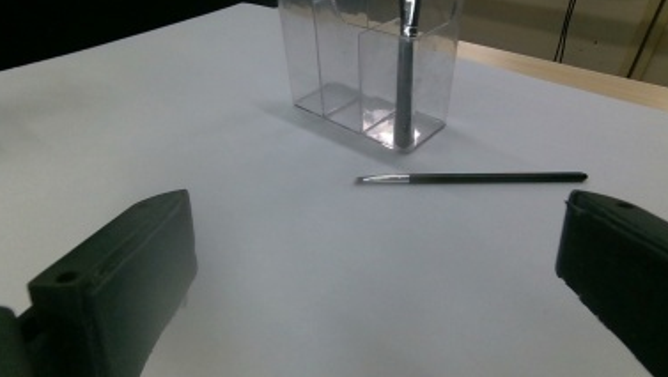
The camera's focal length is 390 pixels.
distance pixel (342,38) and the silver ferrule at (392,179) About 10.2 cm
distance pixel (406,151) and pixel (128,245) About 23.2 cm
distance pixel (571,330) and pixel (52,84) About 51.0 cm
